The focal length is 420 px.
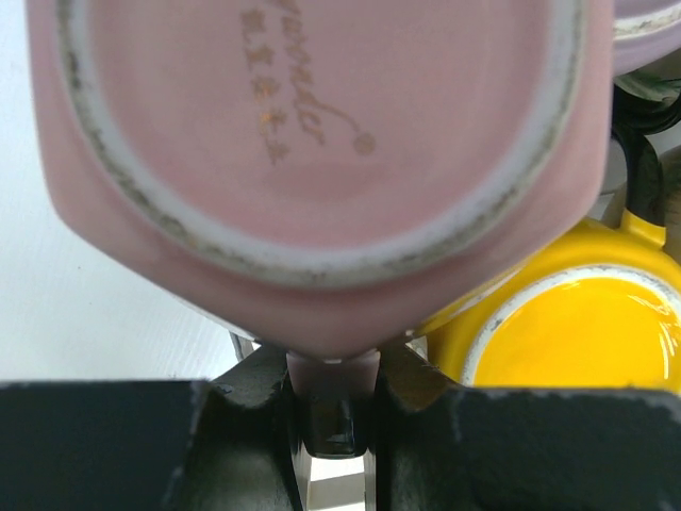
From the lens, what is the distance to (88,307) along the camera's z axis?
24.0cm

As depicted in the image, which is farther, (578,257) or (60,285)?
(60,285)

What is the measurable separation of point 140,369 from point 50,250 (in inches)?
3.38

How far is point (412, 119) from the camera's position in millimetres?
61

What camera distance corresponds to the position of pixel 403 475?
2.42 inches

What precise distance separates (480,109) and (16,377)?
306mm

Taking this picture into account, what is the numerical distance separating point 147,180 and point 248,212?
15 millimetres

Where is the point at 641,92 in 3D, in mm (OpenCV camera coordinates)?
(96, -54, 132)

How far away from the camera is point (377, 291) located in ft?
0.208

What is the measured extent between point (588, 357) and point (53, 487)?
126 millimetres

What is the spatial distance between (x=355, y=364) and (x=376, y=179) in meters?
0.037

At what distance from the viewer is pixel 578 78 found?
0.063 metres

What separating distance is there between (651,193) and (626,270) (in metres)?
0.035

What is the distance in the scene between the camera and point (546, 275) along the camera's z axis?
0.106 meters

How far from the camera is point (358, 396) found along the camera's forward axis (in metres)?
0.086

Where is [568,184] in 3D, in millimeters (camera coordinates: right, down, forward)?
(35, -12, 64)

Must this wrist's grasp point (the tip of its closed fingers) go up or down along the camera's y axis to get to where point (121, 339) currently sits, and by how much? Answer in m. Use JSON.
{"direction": "down", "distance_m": 0.029}

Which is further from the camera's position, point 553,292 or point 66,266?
point 66,266

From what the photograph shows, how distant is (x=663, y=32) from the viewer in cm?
8.8

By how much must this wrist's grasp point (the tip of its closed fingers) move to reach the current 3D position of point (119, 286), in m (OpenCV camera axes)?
(-0.127, -0.002, 0.088)

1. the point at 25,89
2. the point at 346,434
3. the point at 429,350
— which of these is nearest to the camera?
the point at 346,434

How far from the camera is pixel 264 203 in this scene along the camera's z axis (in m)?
0.061

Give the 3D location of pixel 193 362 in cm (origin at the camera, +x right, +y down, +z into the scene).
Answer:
(-9.0, 6.3, 25.3)

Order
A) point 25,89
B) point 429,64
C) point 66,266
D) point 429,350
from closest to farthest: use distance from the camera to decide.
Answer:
point 429,64 < point 429,350 < point 25,89 < point 66,266

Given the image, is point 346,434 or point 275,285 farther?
point 346,434

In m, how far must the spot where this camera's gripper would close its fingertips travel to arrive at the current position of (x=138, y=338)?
0.158

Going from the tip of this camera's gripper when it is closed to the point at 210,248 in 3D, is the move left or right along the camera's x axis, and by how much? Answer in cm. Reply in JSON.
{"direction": "left", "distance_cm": 1.9}
